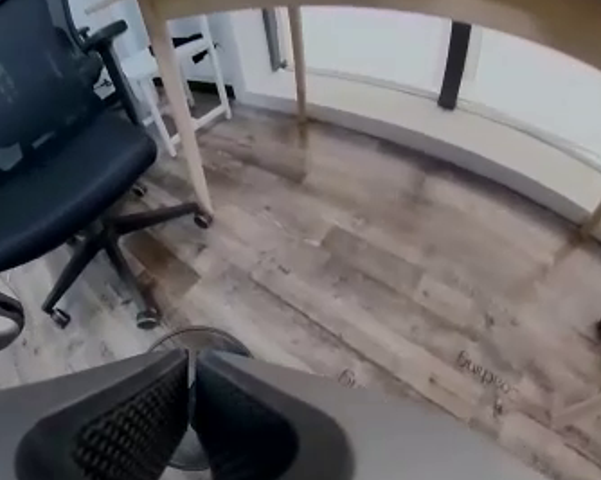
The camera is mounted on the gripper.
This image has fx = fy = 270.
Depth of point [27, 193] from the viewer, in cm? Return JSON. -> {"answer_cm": 39.9}
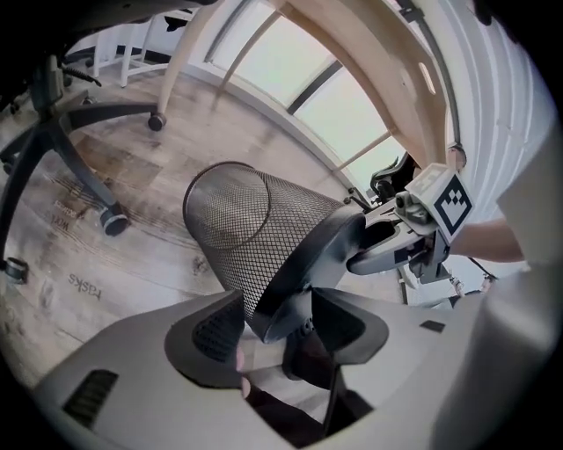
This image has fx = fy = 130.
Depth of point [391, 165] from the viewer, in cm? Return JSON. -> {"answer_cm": 95.4}
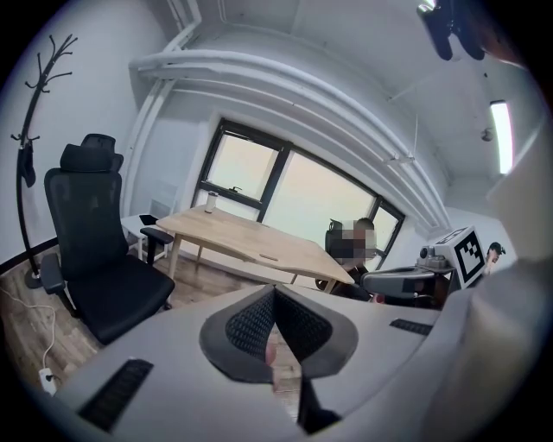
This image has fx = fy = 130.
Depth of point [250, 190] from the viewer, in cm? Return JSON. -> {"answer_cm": 166.5}
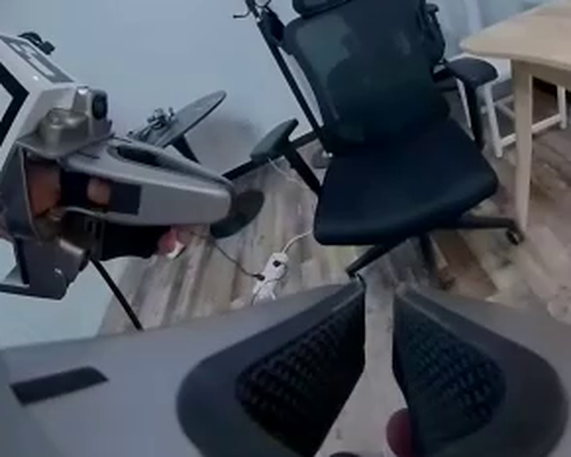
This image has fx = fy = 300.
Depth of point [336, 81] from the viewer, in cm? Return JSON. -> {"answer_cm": 96.9}
